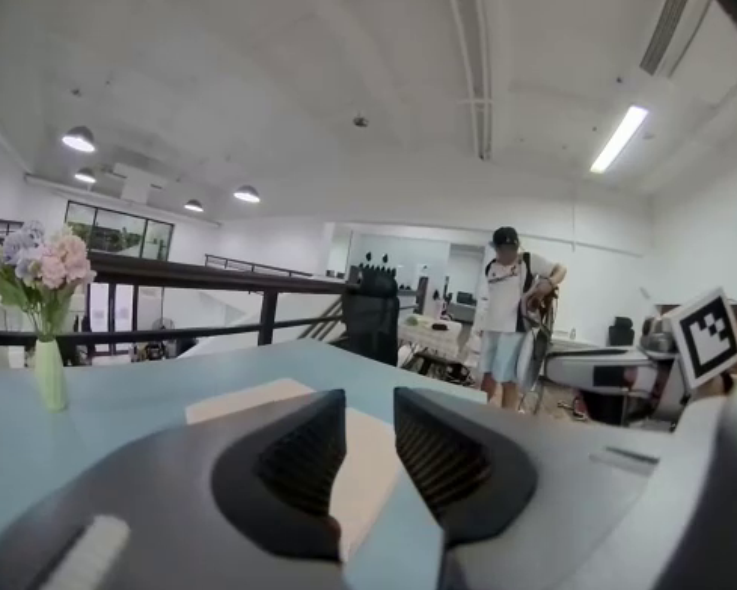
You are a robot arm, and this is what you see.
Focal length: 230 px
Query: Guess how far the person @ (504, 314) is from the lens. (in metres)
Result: Approx. 1.54 m.
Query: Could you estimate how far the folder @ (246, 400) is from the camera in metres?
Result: Approx. 0.38 m.
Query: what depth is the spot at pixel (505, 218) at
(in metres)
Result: Approx. 3.15 m.
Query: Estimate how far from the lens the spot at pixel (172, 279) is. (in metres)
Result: Approx. 0.58 m.
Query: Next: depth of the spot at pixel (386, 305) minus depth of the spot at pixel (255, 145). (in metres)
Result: Approx. -2.26 m.
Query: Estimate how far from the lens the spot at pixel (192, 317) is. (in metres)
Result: Approx. 5.49 m.
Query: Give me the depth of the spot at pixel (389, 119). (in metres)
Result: Approx. 2.92 m.
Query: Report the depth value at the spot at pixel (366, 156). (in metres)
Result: Approx. 4.00 m.
